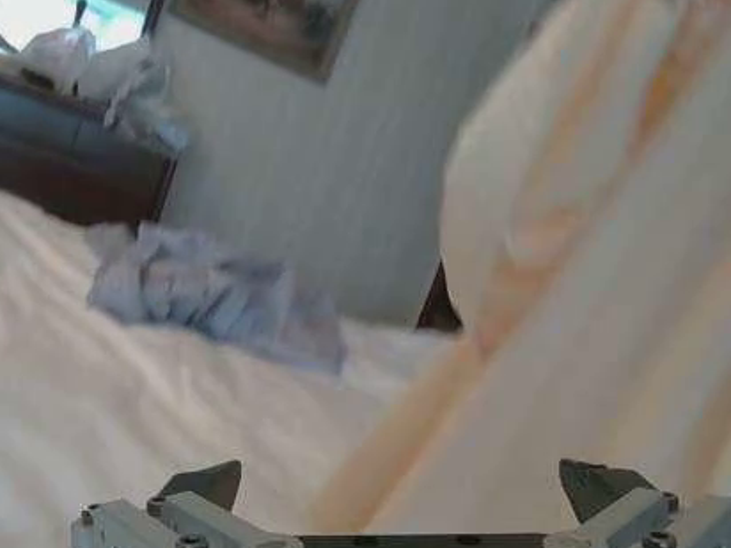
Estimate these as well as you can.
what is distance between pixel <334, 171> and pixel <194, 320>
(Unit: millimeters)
roughly 2671 mm
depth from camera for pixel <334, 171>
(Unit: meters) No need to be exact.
roughly 3.62 m
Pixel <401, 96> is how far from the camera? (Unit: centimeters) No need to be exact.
roughly 366 cm
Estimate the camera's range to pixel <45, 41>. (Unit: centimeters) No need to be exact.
roughly 280 cm
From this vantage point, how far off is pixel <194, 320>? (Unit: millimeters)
roughly 1011 mm
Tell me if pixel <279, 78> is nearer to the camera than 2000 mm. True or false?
false
